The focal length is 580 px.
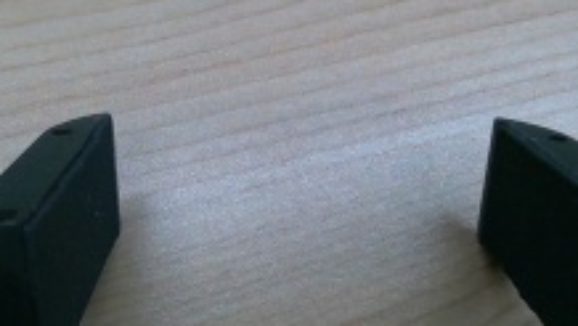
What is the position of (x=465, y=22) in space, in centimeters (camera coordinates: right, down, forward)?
(4.1, -3.3, 13.5)

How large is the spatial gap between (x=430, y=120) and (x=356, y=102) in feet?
0.05

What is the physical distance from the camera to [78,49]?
0.406 ft

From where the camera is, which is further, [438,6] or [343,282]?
[438,6]

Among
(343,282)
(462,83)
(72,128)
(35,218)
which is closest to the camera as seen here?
(35,218)

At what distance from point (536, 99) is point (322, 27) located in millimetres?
49

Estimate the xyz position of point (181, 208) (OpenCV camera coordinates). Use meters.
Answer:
(-0.021, 0.009, 0.111)

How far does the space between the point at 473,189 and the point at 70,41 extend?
0.301 feet

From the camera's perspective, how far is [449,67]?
0.13 meters

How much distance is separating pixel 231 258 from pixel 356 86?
0.05 m

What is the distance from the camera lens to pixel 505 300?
0.356 feet

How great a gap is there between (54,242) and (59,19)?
7.6 cm

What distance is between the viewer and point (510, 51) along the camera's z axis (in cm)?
13.3

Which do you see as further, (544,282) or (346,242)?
(346,242)

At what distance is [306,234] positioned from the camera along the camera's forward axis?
0.11 meters

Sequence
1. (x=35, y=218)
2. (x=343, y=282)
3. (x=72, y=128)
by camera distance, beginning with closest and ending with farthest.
(x=35, y=218)
(x=72, y=128)
(x=343, y=282)

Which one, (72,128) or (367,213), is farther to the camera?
(367,213)

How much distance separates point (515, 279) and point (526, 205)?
0.048 ft

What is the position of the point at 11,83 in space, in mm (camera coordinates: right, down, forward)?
(-60, -17, 119)

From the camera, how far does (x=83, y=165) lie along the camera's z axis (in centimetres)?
7.6

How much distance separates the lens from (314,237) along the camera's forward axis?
0.11 m

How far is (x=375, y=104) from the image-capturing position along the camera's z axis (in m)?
0.12

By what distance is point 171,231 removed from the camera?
10.8 cm
